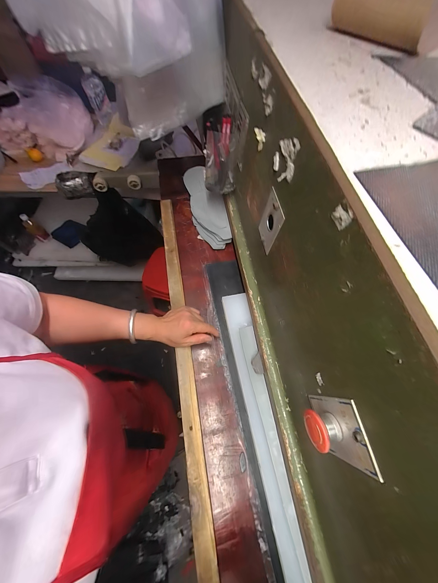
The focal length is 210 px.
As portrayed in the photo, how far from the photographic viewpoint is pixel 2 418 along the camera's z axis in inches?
6.66

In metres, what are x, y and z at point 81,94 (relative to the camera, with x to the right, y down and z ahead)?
(-0.651, -0.930, 0.970)

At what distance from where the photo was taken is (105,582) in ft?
2.471

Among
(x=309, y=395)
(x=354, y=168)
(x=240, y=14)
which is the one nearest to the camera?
(x=354, y=168)

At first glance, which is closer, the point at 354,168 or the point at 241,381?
the point at 354,168

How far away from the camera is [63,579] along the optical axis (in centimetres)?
16.5

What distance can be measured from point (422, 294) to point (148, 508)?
4.671ft

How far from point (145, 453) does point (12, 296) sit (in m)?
0.398

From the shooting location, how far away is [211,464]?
36.8 cm

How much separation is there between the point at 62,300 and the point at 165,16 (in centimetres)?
44.4

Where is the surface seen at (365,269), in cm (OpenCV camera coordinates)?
(11.4, -1.7, 16.0)

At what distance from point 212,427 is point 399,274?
1.286ft

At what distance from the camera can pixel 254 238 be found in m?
0.419

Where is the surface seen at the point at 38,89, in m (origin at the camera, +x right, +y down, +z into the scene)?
(-0.734, -0.823, 0.834)

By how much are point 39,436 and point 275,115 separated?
44.3 centimetres

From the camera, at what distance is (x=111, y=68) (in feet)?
1.064

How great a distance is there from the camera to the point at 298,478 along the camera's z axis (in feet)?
1.026

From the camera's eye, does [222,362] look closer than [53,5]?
No

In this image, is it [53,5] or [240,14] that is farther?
[240,14]

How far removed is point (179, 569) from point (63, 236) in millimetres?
1730

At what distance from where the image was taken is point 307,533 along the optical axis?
0.939 ft

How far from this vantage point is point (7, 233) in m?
1.159

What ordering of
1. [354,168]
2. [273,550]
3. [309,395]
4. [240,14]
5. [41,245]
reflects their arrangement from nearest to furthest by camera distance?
1. [354,168]
2. [309,395]
3. [273,550]
4. [240,14]
5. [41,245]
